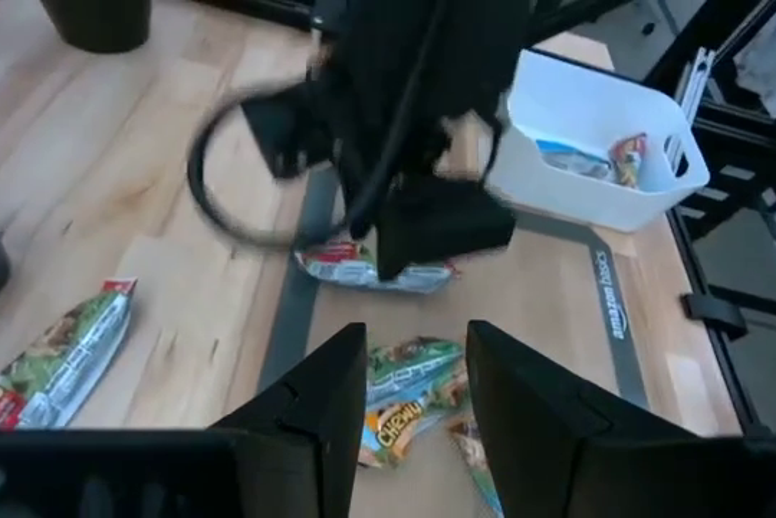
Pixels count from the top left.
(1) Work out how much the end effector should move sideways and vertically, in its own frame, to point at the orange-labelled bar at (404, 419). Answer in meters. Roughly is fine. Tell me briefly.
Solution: Go 0.01m right and 0.13m down.
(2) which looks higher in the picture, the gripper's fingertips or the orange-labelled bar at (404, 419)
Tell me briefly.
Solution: In the picture, the gripper's fingertips appear higher than the orange-labelled bar at (404, 419).
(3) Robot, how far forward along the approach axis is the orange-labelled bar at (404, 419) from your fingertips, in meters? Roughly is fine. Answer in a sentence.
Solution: The along-axis distance from the fingertips to the orange-labelled bar at (404, 419) works out to 0.14m.
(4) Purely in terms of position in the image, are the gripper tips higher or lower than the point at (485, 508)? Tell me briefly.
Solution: The gripper tips are higher in the image.
